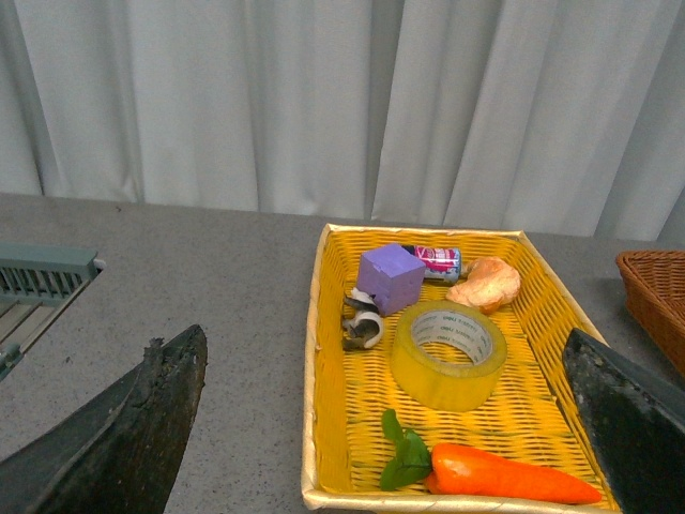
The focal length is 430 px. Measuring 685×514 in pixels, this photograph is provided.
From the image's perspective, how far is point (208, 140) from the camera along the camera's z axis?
2.247 feet

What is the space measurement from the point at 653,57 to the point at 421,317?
52.3cm

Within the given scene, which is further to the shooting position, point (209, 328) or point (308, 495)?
point (209, 328)

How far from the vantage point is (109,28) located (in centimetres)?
61.9

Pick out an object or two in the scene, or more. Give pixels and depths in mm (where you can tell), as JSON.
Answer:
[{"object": "grey grille", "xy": [43, 273], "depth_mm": 594}, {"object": "tape", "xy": [448, 354]}]

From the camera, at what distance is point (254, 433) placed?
392mm

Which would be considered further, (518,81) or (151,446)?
(518,81)

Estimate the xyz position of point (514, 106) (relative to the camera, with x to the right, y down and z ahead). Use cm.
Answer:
(25.4, -23.2, 62.6)

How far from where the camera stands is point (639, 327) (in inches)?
21.66

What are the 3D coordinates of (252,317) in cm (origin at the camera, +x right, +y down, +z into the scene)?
(-11.0, 6.6, 52.2)

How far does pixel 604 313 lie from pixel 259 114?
0.58m

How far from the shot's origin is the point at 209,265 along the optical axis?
61.0cm

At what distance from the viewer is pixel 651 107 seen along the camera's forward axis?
653 millimetres

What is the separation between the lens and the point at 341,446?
0.36 meters

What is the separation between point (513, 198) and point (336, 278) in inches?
14.87

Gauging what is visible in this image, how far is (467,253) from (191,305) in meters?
0.38

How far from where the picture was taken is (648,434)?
0.07 metres

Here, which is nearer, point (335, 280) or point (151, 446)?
point (151, 446)
